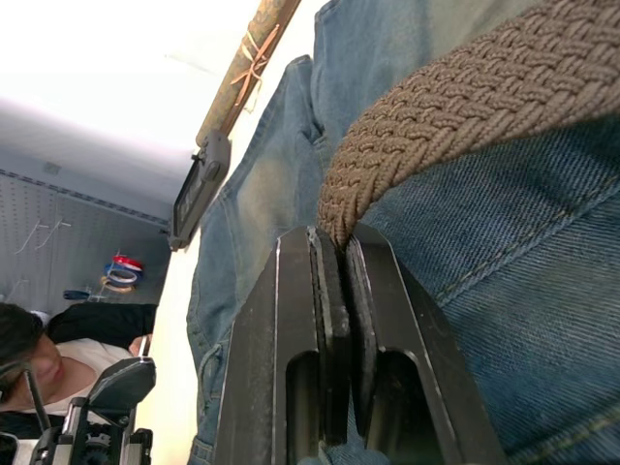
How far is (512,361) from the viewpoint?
0.10 m

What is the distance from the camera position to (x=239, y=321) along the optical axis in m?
0.07

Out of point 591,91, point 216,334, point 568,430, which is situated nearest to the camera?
point 591,91

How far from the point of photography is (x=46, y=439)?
0.22 meters

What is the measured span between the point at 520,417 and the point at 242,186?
38.5 cm

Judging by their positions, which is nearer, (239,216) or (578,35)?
(578,35)

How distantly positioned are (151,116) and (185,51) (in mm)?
258

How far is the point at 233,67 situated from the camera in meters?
0.58

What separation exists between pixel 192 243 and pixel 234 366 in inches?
25.20

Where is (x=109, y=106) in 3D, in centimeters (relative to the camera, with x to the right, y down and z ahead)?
(-42.1, -25.9, 79.8)

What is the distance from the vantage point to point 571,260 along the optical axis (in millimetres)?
99

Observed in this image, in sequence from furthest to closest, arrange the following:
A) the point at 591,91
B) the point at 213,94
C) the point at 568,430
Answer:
the point at 213,94, the point at 568,430, the point at 591,91

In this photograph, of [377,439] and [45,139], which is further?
[45,139]

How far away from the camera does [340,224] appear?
79mm

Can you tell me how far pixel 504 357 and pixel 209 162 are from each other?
509 millimetres

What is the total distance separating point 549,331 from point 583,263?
19 millimetres

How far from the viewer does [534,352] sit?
0.10 m

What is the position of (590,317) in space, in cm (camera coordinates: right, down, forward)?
(6.8, 2.2, 9.1)

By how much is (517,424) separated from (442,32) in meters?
0.18

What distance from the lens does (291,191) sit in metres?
0.31

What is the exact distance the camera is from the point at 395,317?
2.43 inches

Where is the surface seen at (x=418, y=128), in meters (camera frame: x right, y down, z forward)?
(0.021, -0.019, 0.072)

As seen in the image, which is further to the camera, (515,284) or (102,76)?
(102,76)
